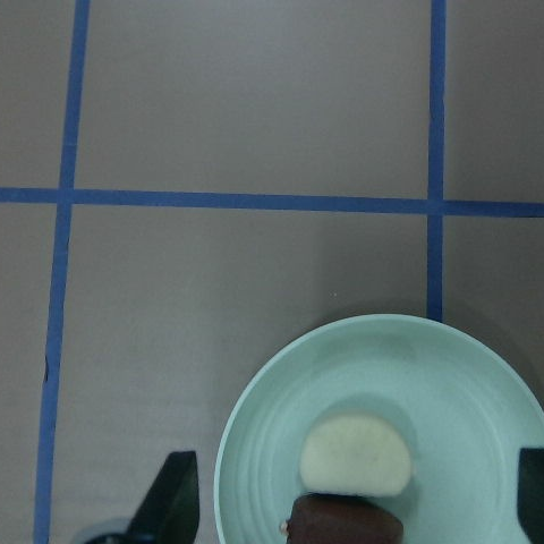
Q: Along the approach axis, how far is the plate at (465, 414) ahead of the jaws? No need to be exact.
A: Around 16 cm forward.
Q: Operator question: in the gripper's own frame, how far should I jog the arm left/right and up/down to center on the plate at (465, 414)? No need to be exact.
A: Move 8 cm to the right and 5 cm down.
